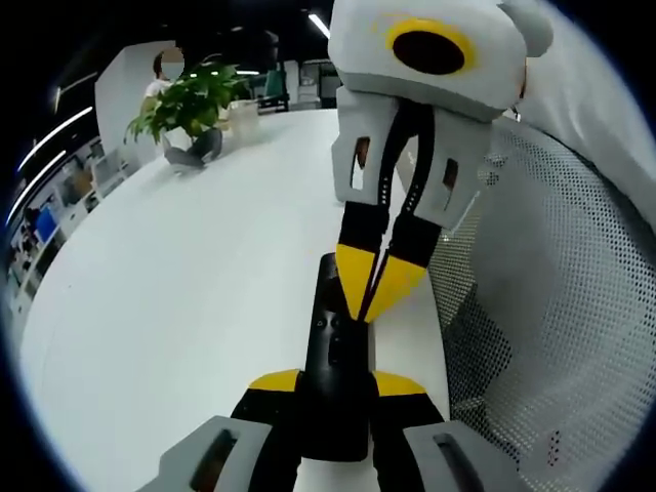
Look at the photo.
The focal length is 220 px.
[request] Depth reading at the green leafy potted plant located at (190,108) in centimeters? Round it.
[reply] About 34 cm.
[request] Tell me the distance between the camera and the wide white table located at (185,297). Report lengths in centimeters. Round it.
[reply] About 16 cm.
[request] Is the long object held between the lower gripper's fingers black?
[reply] Yes, it's black.
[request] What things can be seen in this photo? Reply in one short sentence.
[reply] A white table, a long black object, robot grippers with yellow tips, a leafy plant, a mesh surface and a person in the background.
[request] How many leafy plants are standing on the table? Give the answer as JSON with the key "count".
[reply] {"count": 1}
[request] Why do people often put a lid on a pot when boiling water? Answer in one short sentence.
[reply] A lid keeps the heat in, so the water boils faster.
